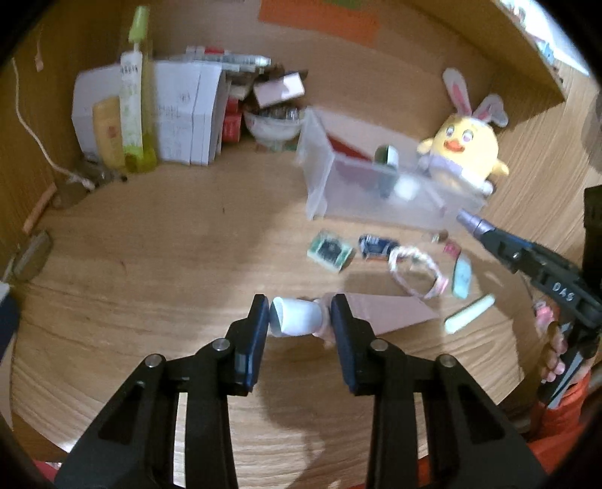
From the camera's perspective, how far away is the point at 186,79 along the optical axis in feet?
0.625

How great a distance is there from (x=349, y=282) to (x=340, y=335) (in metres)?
0.117

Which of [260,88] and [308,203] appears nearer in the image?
[308,203]

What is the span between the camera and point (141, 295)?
145mm

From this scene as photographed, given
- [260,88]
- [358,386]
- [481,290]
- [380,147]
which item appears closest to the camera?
[358,386]

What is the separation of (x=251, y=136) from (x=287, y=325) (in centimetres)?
35.5

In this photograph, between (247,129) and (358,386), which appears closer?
(358,386)

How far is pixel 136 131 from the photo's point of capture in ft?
0.663

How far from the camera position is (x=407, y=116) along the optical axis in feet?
1.333

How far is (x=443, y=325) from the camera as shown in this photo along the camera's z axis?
0.188m

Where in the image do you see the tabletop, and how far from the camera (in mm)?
(151, 263), 166 mm

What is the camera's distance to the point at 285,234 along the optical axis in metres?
0.225

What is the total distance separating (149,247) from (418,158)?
44.1cm

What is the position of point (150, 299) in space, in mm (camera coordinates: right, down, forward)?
(-114, 43, 146)

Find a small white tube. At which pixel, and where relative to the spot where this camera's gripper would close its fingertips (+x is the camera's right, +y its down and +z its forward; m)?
(295, 315), offset (-0.002, 0.000, -0.024)

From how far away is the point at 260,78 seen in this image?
279 mm

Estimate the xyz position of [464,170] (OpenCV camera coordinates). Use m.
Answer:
(0.296, -0.132, 0.328)

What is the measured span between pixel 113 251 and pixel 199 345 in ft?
0.406

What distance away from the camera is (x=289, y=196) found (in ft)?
0.886
